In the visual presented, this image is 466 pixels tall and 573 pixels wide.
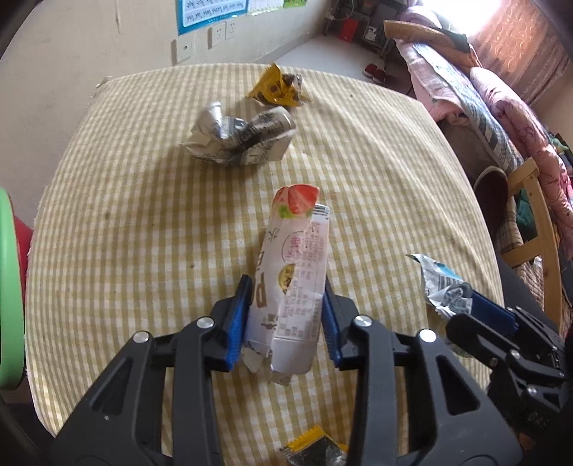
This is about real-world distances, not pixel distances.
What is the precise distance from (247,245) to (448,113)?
1.748 feet

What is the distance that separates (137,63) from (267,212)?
0.567m

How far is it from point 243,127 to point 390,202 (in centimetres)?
14.4

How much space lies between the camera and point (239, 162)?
0.154m

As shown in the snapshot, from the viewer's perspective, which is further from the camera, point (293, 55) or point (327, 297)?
point (293, 55)

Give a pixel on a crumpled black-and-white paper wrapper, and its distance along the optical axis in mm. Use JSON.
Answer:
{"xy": [238, 136], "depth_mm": 142}

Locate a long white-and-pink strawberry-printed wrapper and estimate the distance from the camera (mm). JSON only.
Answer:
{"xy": [292, 283], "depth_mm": 98}

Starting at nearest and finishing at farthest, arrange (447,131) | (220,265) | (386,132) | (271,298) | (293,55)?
(271,298) → (220,265) → (386,132) → (447,131) → (293,55)

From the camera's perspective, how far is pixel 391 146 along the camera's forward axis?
0.743ft

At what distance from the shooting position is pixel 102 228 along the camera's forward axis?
0.127 m

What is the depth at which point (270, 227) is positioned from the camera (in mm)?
111

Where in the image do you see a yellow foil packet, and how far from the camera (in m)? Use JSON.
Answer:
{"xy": [278, 87], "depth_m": 0.188}

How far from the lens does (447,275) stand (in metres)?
0.118

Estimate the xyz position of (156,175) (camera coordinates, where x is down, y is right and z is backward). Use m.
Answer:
(-0.040, -0.104, -0.154)

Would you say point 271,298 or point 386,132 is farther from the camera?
point 386,132

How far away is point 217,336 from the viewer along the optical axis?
7.4 cm

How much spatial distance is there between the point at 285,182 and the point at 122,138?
0.555 feet

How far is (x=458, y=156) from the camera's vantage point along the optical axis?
1.423ft

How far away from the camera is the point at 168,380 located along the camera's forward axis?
9.8cm

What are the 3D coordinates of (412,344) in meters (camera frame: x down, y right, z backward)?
(0.047, 0.050, -0.066)
